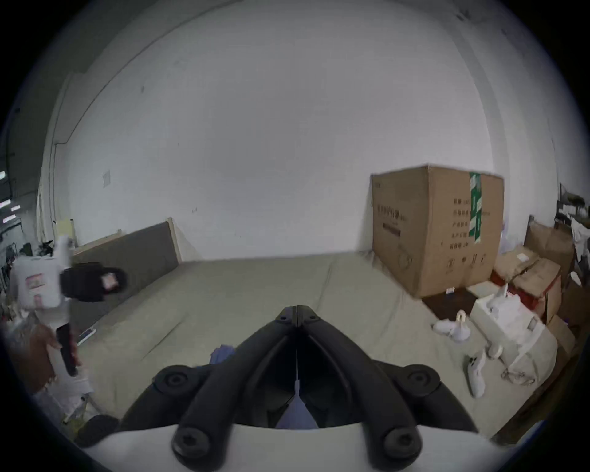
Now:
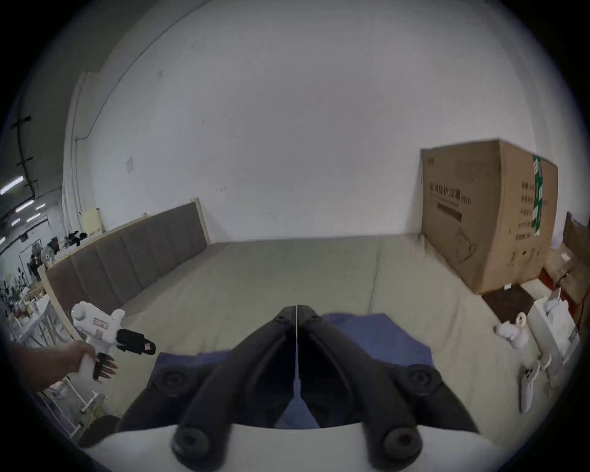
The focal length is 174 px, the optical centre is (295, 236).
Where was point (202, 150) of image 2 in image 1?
[177, 173]
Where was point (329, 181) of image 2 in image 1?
[288, 206]
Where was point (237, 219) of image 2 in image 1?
[206, 240]
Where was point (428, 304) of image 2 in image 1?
[369, 307]
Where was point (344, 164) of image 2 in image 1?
[302, 192]
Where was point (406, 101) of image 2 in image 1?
[360, 133]
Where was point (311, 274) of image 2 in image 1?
[270, 287]
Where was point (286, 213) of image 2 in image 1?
[250, 234]
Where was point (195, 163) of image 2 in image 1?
[170, 185]
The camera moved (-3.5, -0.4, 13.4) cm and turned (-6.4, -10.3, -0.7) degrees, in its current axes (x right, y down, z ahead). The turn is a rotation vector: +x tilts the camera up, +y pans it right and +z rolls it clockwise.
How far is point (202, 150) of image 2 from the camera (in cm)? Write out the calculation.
Match in image 1: (177, 173)
Lens distortion: too large to triangulate
Depth by eye ≈ 104.8 cm
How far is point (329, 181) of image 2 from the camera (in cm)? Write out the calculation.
Match in image 1: (288, 206)
Lens distortion: small
With the camera's turn undone = (288, 206) rotated by (6.4, 10.3, 0.7) degrees = (320, 185)
Parallax in x = 320 - 329 = -9 px, too small to triangulate
Depth by eye ≈ 92.9 cm
